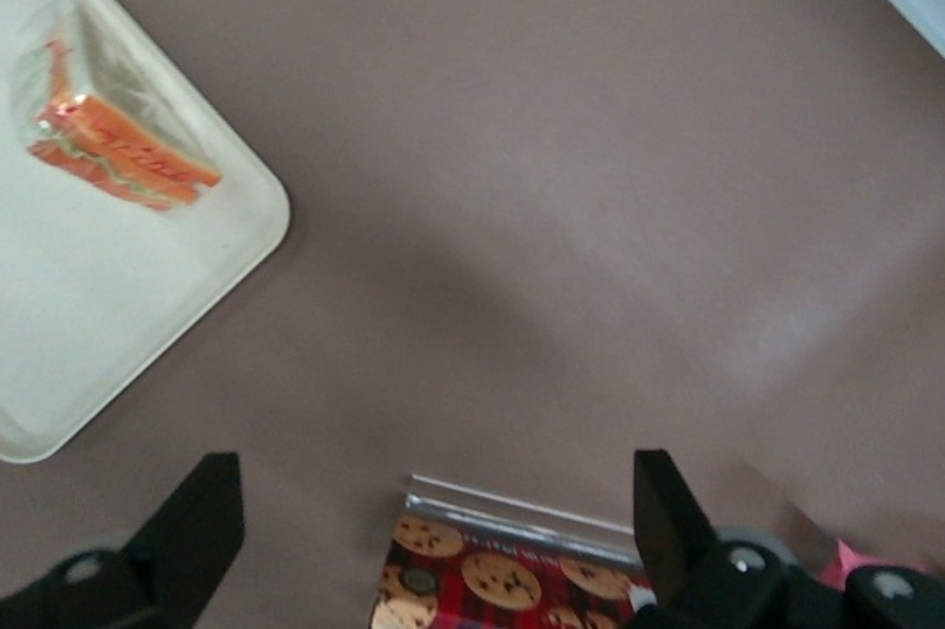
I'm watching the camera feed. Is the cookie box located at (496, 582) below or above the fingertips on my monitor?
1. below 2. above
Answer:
1. below
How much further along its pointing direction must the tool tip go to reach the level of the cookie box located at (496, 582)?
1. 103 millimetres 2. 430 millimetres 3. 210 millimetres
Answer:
3. 210 millimetres
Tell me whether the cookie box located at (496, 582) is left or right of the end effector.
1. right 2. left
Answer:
1. right
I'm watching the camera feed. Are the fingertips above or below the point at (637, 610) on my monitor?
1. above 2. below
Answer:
1. above
